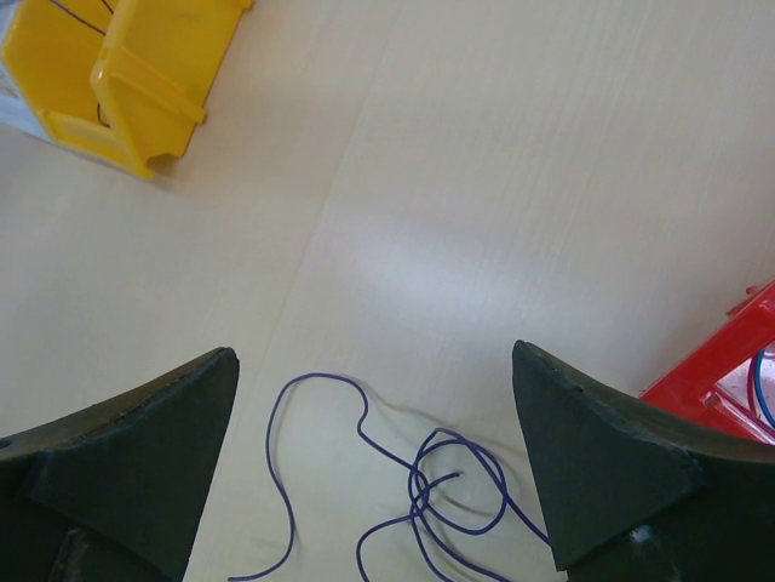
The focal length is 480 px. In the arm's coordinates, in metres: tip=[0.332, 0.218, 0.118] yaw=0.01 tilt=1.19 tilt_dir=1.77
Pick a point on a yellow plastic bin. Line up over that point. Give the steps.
Yellow plastic bin: at (114, 85)
Spot straight below the gripper: (461, 381)
Offset right in the picture ≈ -0.167 m
Offset up in the picture ≈ 0.168 m
Picture right, in the arm's axes = (cos(yaw), sin(yaw)) = (cos(0.01), sin(0.01)) = (1.000, 0.010)
Picture up, in the arm's axes = (-sin(yaw), cos(yaw)) = (-0.010, 1.000)
Move = offset right × picture right + offset up × picture up = -0.167 × (1.000, 0.010) + 0.168 × (-0.010, 1.000) = (-0.169, 0.166) m
Target = tip + move = (0.332, 0.218) + (-0.169, 0.166) = (0.163, 0.384) m
Distance to move = √((-0.169)² + 0.166²) = 0.237 m
Lined up already (within 0.02 m)? 0.237 ≥ 0.02, so no
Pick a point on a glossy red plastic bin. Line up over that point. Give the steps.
Glossy red plastic bin: at (698, 391)
Spot straight below the gripper: (461, 381)
Offset right in the picture ≈ 0.090 m
Offset up in the picture ≈ -0.012 m
Picture right, in the arm's axes = (cos(yaw), sin(yaw)) = (cos(0.01), sin(0.01)) = (1.000, 0.010)
Picture up, in the arm's axes = (-sin(yaw), cos(yaw)) = (-0.010, 1.000)
Move = offset right × picture right + offset up × picture up = 0.090 × (1.000, 0.010) + (-0.012) × (-0.010, 1.000) = (0.090, -0.011) m
Target = tip + move = (0.332, 0.218) + (0.090, -0.011) = (0.422, 0.207) m
Distance to move = √(0.090² + (-0.011)²) = 0.091 m
Lined up already (within 0.02 m)? 0.091 ≥ 0.02, so no
